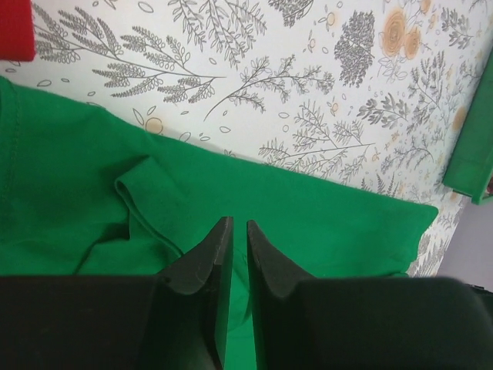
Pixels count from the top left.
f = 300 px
Operator: Were the photo reflected across its vertical midline, where would the green cloth at pixel x=103, y=196 end up, right or left?
Robot: right
Operator: To move the floral table cover at pixel x=350, y=92 off the picture by the shortest route, should it be slid left or right?
Robot: right
Operator: If the robot turned its wrist camera as little as possible so that the green cloth at pixel x=103, y=196 ended up dead centre, would it turn left or right?
Robot: left
